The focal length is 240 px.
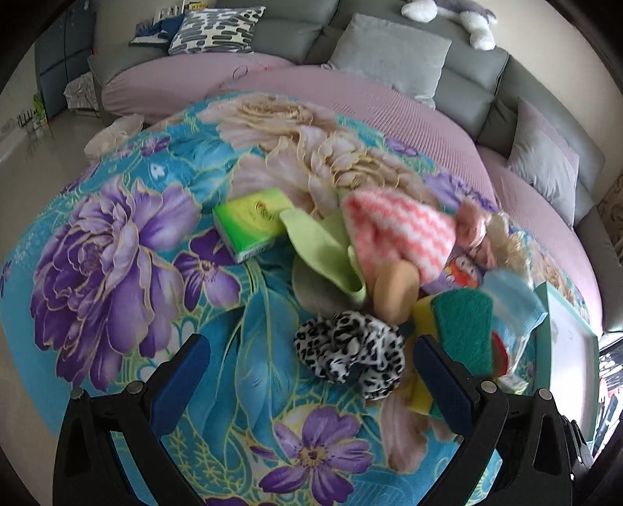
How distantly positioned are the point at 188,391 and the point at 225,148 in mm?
254

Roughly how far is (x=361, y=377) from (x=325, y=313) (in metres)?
0.060

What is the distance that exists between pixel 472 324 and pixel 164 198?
0.294m

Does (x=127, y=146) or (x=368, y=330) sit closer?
(x=368, y=330)

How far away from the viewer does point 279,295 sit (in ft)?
0.587

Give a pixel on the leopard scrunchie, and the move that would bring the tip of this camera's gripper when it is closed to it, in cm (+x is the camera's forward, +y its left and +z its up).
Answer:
(351,352), offset (-0.9, -2.2, -1.1)

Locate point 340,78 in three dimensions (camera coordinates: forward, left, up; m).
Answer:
(0.540, -0.090, 0.561)

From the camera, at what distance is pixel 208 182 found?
0.721 feet

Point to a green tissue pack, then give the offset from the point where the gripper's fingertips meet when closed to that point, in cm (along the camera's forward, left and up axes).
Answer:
(249, 222), offset (4.8, 4.7, 7.0)

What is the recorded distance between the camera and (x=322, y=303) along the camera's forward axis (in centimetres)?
18.4

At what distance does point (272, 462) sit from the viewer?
11.4 cm

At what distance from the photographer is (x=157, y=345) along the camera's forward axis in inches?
5.37

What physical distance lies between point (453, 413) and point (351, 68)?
0.885m

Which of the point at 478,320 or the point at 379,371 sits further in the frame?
the point at 478,320

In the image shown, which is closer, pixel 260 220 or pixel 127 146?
pixel 260 220

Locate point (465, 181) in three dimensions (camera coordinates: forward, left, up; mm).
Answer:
(378, -305, 171)

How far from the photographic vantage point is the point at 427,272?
178 millimetres

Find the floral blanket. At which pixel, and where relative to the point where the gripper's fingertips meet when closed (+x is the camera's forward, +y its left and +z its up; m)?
(117, 241), offset (0.033, 0.174, 0.058)

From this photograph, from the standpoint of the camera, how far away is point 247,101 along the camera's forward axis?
0.333m

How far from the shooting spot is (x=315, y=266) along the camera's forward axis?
0.164 m
